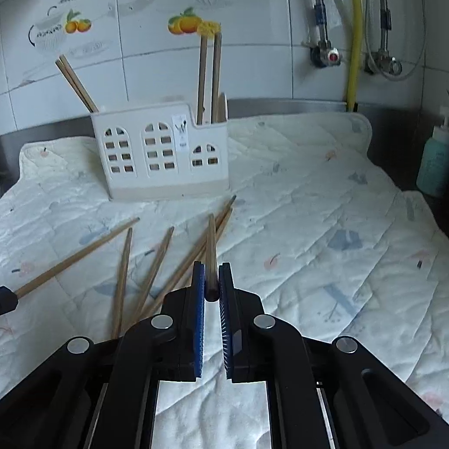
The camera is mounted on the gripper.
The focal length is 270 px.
The white utensil caddy near 154,151 lies at a distance from the quilted cloth near 338,251 of about 270 mm.
The white utensil caddy is approximately 187 mm in width.
Comparing the quilted cloth and the yellow hose, the smaller distance from the camera belongs to the quilted cloth.
